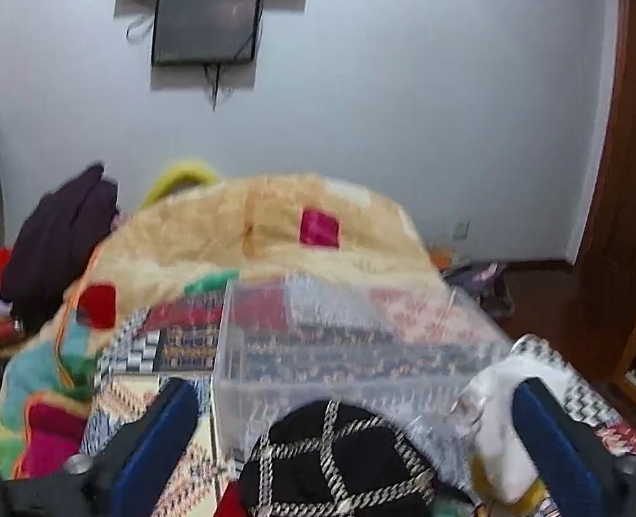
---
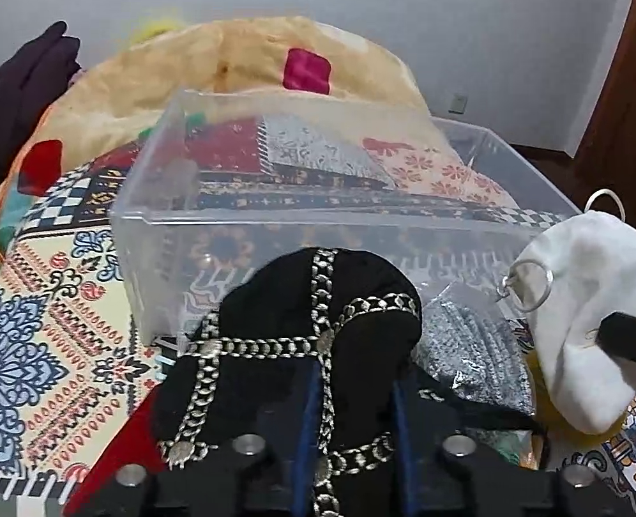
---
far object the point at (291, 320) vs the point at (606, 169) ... point at (606, 169)
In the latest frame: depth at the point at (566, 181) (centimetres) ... 180.7
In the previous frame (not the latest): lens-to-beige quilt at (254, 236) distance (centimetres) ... 76.5
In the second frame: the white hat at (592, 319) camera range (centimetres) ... 13.6
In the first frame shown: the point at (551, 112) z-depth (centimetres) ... 169.1
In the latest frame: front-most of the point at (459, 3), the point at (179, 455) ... point at (179, 455)
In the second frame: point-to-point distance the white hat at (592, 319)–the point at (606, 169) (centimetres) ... 215.0
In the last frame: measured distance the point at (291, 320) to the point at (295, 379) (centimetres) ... 2.9
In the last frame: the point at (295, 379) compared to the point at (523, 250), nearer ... point at (295, 379)
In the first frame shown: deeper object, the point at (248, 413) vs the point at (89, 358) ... point at (89, 358)
